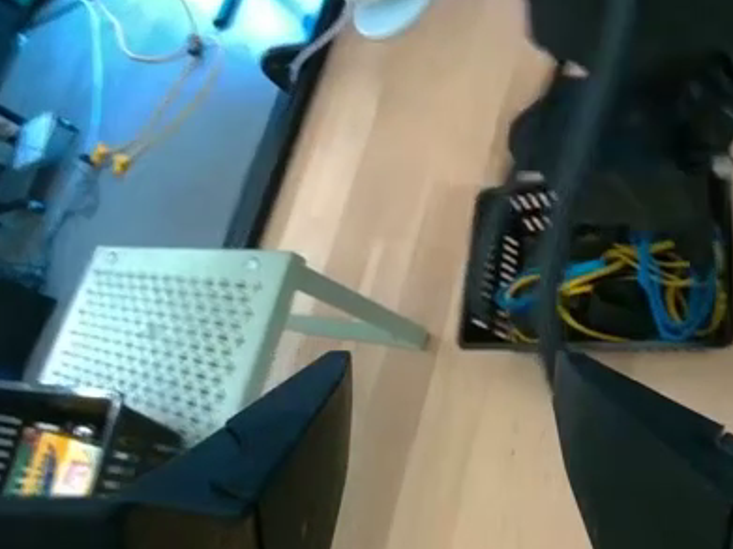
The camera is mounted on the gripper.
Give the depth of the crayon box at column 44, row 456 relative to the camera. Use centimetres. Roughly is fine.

39 cm.

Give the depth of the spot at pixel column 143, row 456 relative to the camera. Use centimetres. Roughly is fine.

33 cm.

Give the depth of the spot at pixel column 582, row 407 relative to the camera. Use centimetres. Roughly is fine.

9 cm.

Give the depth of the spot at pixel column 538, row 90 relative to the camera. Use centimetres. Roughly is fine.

48 cm.

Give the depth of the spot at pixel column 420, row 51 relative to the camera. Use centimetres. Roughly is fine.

59 cm.

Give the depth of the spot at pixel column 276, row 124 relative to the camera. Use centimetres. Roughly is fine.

67 cm.

